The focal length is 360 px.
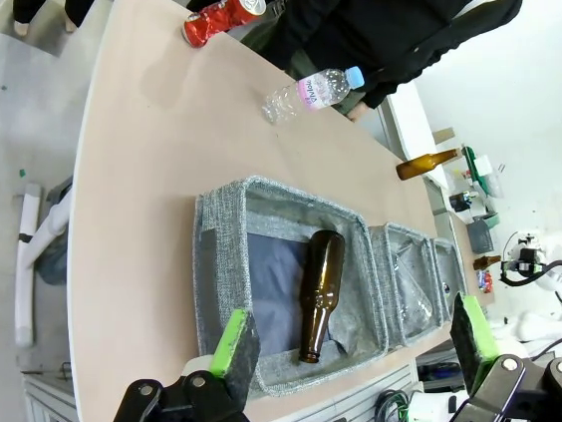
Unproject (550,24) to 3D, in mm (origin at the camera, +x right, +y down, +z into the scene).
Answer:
(2172, -1528, 2049)

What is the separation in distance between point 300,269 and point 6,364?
89.8 cm

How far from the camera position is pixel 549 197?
2.862 m

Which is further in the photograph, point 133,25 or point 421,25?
point 421,25

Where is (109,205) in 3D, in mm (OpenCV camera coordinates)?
(-170, -6, 329)

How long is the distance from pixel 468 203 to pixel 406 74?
4.928 ft

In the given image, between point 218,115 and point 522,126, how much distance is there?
3.425 m

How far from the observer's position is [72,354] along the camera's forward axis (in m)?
0.257

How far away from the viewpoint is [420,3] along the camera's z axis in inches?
25.71

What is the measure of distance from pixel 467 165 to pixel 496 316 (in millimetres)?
1250

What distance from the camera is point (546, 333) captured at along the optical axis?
149.7 centimetres

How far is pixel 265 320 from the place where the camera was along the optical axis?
436mm

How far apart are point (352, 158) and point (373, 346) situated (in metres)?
0.448

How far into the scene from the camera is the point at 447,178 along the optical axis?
2.185 metres

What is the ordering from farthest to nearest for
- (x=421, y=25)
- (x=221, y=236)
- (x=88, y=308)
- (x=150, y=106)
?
(x=421, y=25)
(x=150, y=106)
(x=221, y=236)
(x=88, y=308)

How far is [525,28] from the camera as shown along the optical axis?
217.1cm

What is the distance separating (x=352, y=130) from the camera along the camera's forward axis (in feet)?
2.850

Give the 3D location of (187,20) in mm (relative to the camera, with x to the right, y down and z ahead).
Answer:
(-141, -286, 480)

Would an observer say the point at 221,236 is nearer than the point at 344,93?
Yes

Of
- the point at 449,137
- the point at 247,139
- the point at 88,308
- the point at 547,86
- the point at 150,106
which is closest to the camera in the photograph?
the point at 88,308

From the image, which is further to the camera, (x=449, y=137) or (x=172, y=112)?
(x=449, y=137)

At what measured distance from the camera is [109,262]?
31.2 cm

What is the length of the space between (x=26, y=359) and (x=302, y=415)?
0.785 metres
